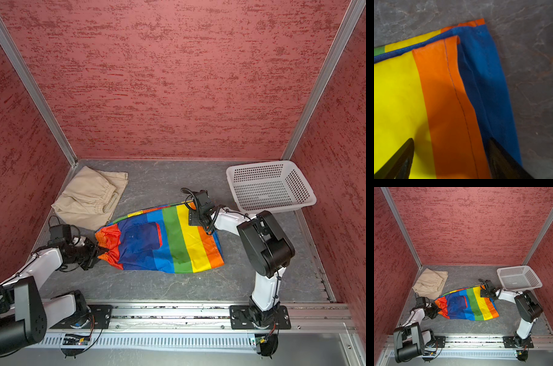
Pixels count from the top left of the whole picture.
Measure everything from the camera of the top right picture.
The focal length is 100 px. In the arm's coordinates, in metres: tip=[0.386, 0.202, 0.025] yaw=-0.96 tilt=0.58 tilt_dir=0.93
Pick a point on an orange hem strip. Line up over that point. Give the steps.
Orange hem strip: pixel (447, 86)
Where the gripper would land: (450, 139)
Error right in the image ≈ 0.003 m
Error up in the image ≈ 0.049 m
Image right, in the arm's axes = (cos(yaw), sin(yaw)) = (cos(-0.96), sin(-0.96)) = (0.574, -0.819)
Image up, in the arm's axes = (-sin(yaw), cos(yaw)) = (0.819, 0.574)
Move = error right × image right + error up × image up = 0.003 × (0.574, -0.819) + 0.049 × (0.819, 0.574) = (0.042, 0.026) m
Goal = tip + move = (0.386, 0.202) + (0.042, 0.026) = (0.428, 0.228) m
Length of the move = √(0.042² + 0.026²) = 0.049 m
Lined up before the move (within 0.02 m)? 0.049 ≥ 0.02, so no
